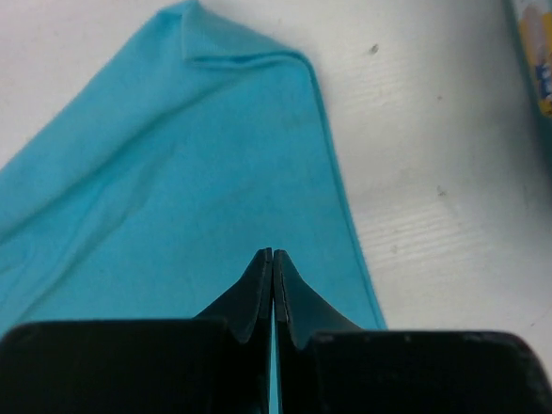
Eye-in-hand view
Q: How far does the surface at <195, 83> sit from the surface at <104, 308>? Answer in a sentence.
A: The surface at <104, 308> and the surface at <195, 83> are 14.6 centimetres apart.
Q: How far does the surface at <125, 252> sit from the surface at <358, 186>? Answer in a sentence.
A: The surface at <358, 186> and the surface at <125, 252> are 13.9 centimetres apart.
Q: How far does the surface at <362, 32> sit from the surface at <371, 303>? Answer in a sentence.
A: The surface at <371, 303> and the surface at <362, 32> are 14.4 centimetres apart.
Q: Please tell me whether the surface at <104, 308> or the surface at <195, 83> is farther from the camera. Answer in a sentence.
A: Of the surface at <104, 308> and the surface at <195, 83>, the more remote from the camera is the surface at <104, 308>.
Q: Please tell me the depth of the surface at <371, 303> as seen from the camera. Answer in a sentence.
A: Relative to the camera, the surface at <371, 303> sits at a depth of 21.1 centimetres.
Q: depth from camera for the surface at <125, 252>
Answer in a sentence.
A: The surface at <125, 252> appears at a camera distance of 21.6 centimetres.
